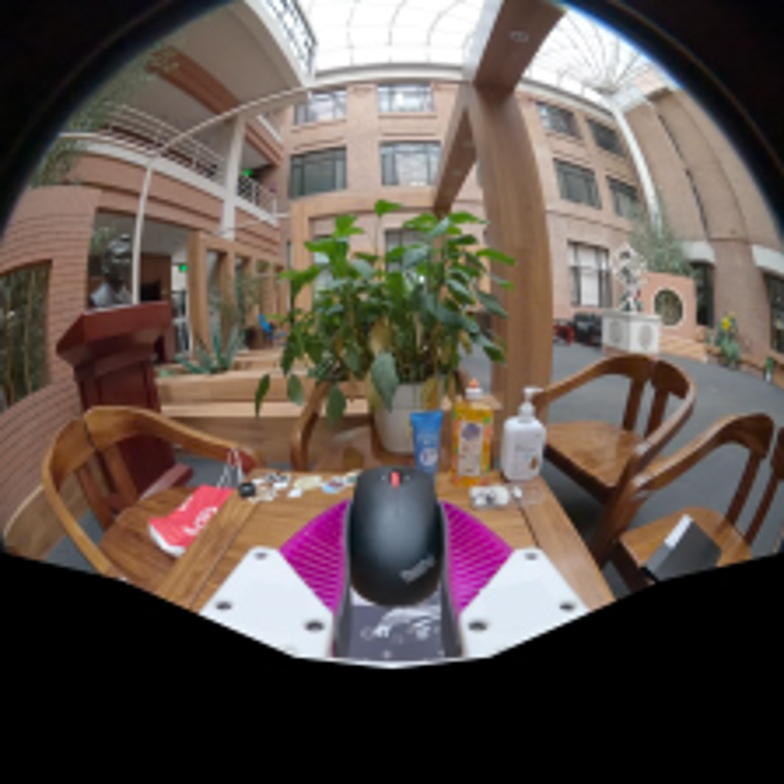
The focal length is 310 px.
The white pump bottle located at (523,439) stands 13.5 cm high.
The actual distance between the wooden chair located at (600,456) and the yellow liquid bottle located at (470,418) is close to 74.9 cm.
